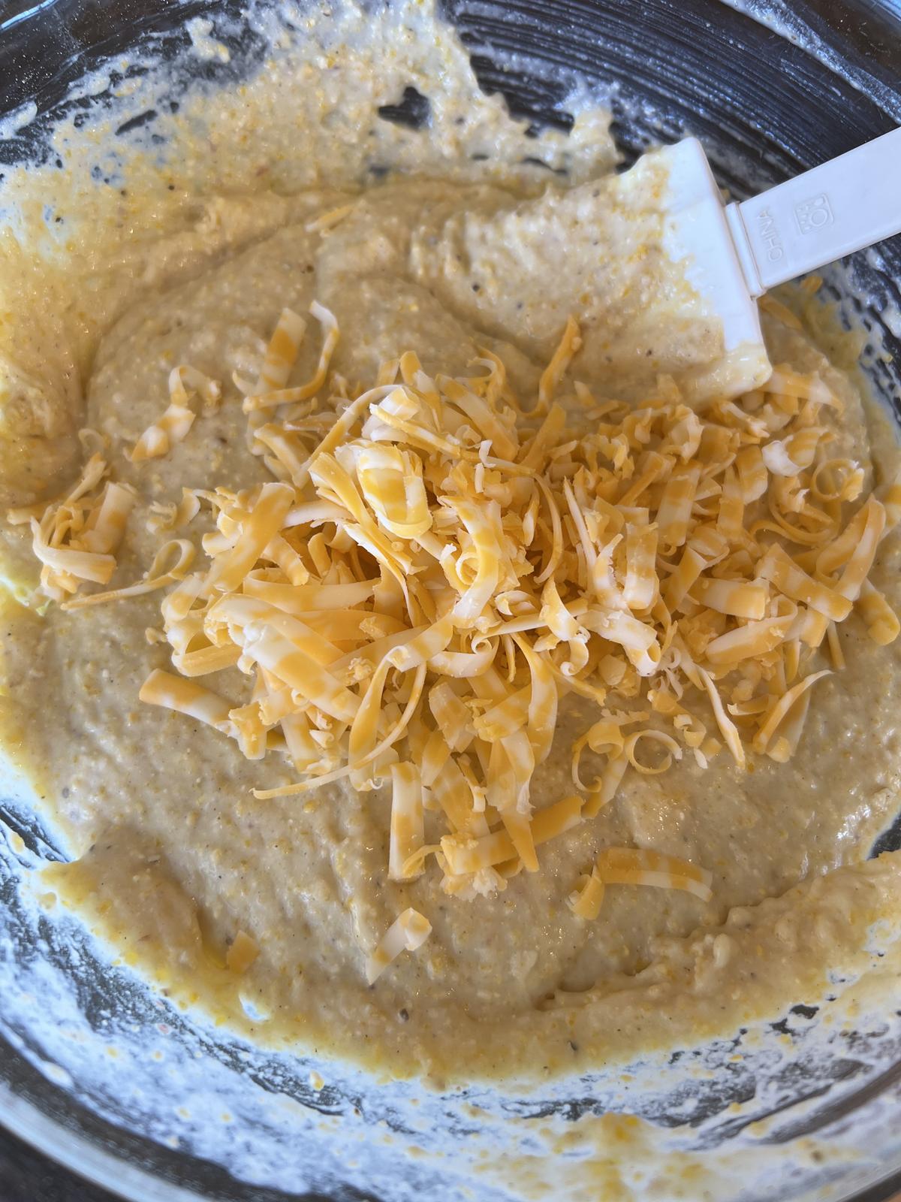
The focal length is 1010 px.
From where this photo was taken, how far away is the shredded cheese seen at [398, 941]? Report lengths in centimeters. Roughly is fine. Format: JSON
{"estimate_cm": 21}

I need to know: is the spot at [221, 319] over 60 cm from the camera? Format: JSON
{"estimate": false}

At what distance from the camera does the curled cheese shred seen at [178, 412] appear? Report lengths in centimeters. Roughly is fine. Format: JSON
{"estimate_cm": 24}

